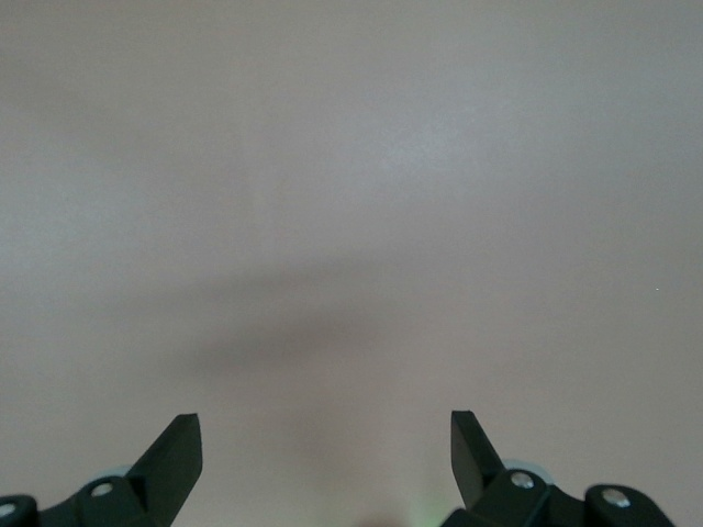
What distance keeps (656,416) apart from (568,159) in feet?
1.39

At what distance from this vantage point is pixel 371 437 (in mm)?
681

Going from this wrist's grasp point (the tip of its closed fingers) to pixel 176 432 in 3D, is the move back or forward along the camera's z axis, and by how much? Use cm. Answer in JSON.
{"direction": "back", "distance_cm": 3.0}

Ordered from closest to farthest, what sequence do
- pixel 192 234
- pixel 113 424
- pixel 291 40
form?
1. pixel 291 40
2. pixel 192 234
3. pixel 113 424

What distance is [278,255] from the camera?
641mm

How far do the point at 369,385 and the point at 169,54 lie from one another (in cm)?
56.9

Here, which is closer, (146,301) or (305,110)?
(305,110)

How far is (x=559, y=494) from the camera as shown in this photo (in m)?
0.11

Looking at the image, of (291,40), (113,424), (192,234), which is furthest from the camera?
(113,424)

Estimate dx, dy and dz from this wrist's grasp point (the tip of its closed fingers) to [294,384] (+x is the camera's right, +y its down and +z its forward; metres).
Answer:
(-0.083, 0.129, 0.506)

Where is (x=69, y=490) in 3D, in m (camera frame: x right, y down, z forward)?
(-0.486, 0.385, 0.720)

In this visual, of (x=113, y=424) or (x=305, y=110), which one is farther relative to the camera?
(x=113, y=424)

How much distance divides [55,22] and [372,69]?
17.81 inches

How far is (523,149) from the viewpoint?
0.60 m

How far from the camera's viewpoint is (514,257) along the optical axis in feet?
2.06

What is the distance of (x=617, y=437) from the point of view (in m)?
0.66

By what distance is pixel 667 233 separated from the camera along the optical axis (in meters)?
0.61

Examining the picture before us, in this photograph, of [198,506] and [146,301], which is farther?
[198,506]

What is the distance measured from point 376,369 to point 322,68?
45.0cm

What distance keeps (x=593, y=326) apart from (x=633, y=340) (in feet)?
0.21

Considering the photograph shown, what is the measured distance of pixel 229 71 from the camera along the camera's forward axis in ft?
1.96

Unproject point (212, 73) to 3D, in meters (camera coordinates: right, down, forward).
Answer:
(-0.200, -0.272, 0.597)

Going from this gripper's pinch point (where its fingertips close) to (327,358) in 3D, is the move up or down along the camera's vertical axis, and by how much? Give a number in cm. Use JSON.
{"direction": "down", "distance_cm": 8.5}

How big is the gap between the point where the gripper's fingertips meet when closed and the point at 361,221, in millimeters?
480

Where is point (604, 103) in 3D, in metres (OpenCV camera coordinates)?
(0.348, -0.225, 0.586)

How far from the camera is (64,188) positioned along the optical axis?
633mm

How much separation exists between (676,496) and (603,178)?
523 millimetres
